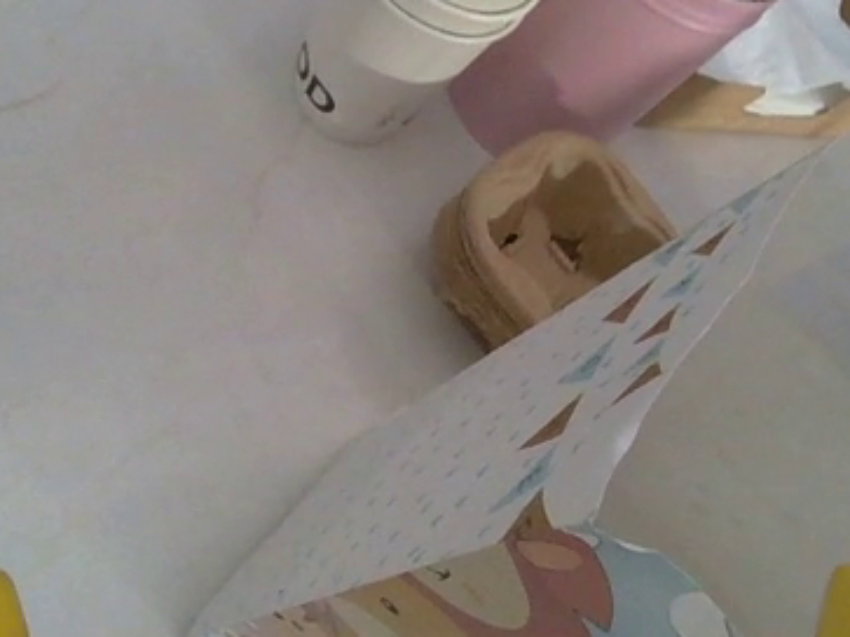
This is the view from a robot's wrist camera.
To group a napkin with the pink cup, which side of the photo, left or right, should it be placed on?
right

If you pull the brown cup carrier toward the centre of the photo, on which side of it are you, right or left?
left

Ignoring the half of the frame that the pink cup is missing from, which half remains to look at, right or left?
right

Which way, right or left, should the robot turn its wrist to bring the brown cup carrier to the middle of the picture?
right

